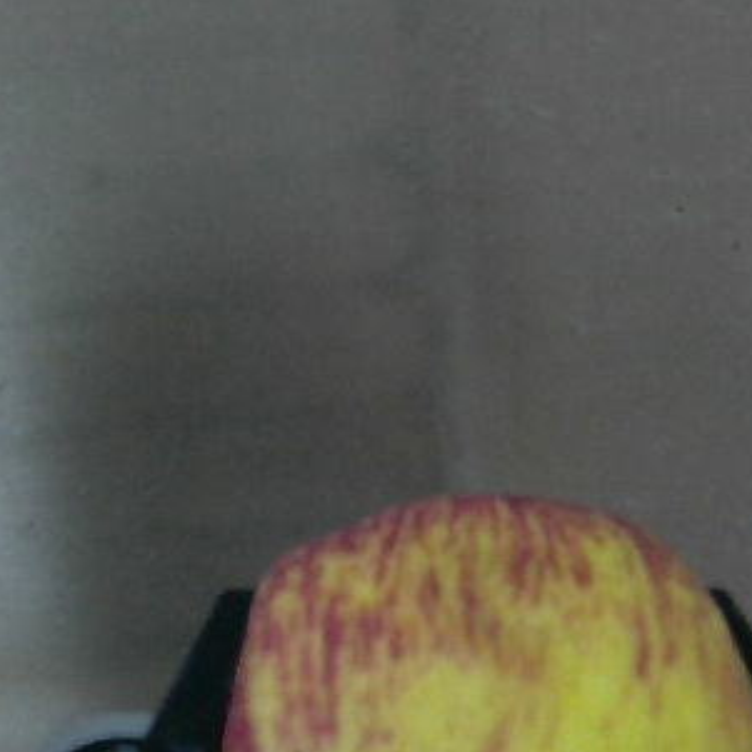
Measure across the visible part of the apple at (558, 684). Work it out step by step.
Actual size: about 5.1 cm
Edges: (236, 684), (750, 684)
Apparent size = 750 - 236 = 514 px
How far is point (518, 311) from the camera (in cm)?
15.5
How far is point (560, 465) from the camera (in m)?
0.157
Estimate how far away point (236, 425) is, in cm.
16.2
